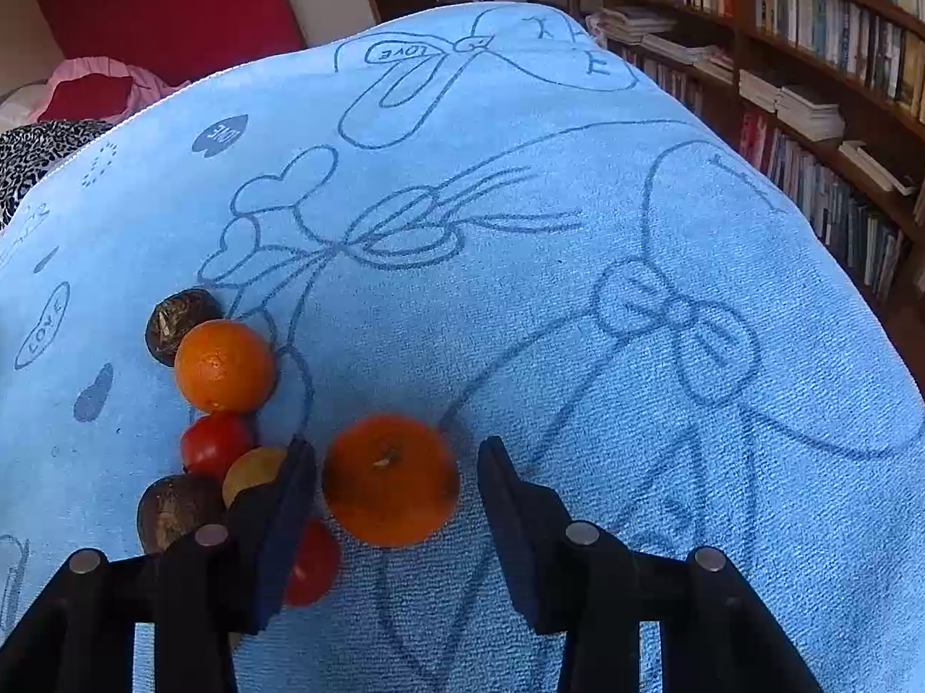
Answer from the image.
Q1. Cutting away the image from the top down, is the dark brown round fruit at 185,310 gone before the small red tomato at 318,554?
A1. yes

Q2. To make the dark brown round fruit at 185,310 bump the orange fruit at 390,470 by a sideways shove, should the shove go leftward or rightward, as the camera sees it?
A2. rightward

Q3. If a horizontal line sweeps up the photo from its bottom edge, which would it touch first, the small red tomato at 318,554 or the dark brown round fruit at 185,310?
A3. the small red tomato

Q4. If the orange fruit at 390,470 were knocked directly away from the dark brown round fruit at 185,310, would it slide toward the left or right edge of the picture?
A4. right

